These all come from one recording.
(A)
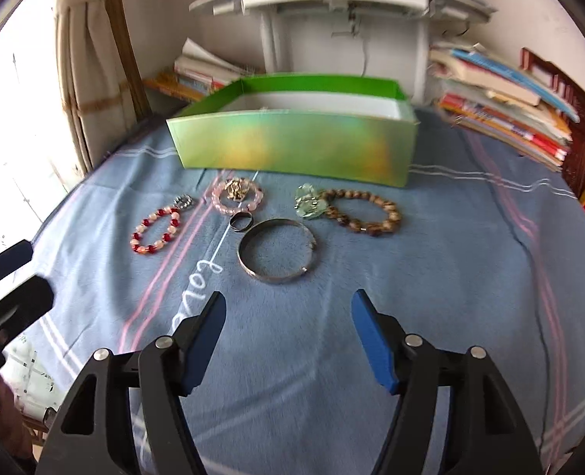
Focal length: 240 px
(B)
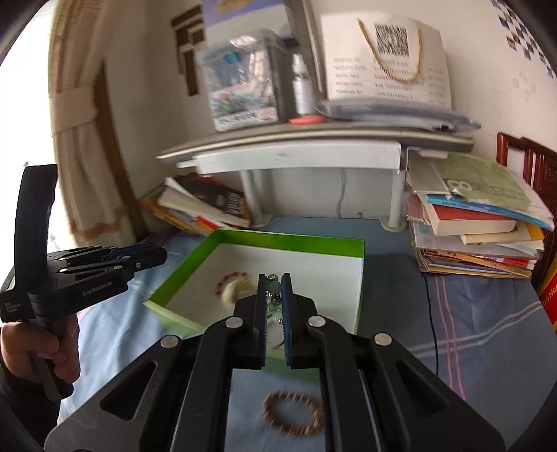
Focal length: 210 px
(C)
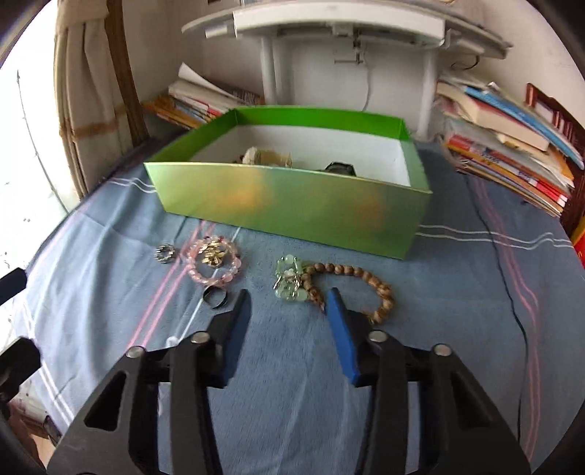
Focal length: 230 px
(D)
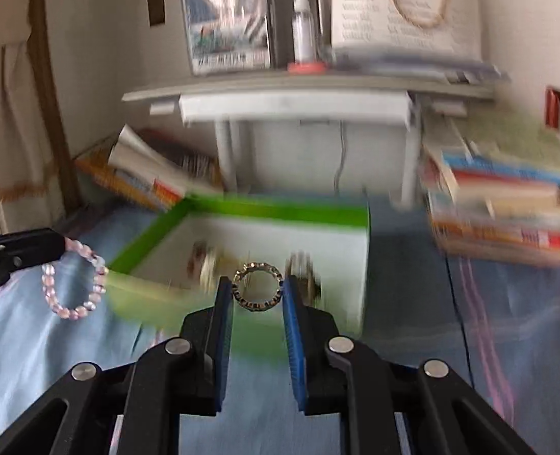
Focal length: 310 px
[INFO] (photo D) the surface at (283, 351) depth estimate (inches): 10.7
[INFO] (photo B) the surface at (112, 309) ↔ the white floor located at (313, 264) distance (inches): 16.6
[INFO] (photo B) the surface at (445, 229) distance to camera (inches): 8.9
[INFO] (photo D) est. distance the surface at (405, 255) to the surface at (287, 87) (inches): 10.8
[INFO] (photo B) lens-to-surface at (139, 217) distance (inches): 20.0
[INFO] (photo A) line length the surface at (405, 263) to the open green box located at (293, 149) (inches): 5.8
